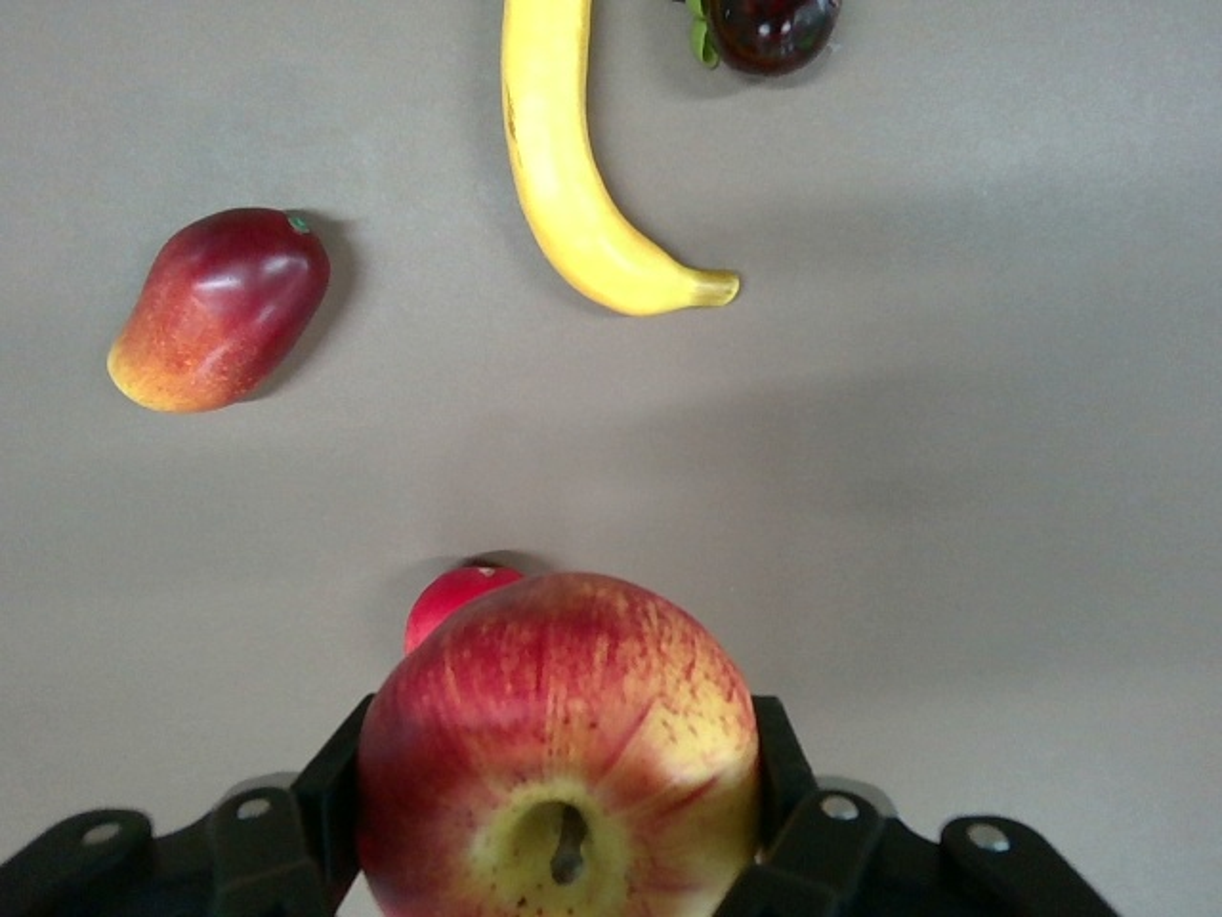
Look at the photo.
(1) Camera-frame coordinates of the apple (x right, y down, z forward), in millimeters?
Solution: (-9, 45, 117)
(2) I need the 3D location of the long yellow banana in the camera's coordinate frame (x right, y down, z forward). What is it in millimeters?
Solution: (-21, -125, 322)
